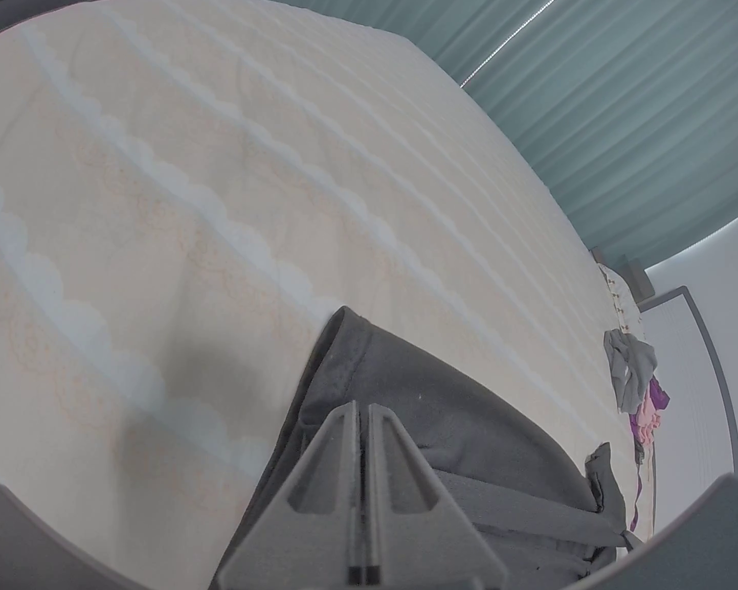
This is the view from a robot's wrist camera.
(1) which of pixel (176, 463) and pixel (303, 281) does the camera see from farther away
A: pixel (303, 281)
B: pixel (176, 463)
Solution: A
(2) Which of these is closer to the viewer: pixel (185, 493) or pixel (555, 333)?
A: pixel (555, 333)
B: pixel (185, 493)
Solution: B
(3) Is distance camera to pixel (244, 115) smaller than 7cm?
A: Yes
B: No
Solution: B
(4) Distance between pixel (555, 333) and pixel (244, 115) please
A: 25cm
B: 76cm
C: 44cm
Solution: C
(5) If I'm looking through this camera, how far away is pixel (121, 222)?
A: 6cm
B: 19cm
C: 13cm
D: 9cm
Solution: D
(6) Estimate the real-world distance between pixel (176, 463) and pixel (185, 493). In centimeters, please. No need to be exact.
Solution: 1cm.
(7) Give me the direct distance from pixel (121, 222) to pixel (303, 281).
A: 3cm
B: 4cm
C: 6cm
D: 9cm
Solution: D
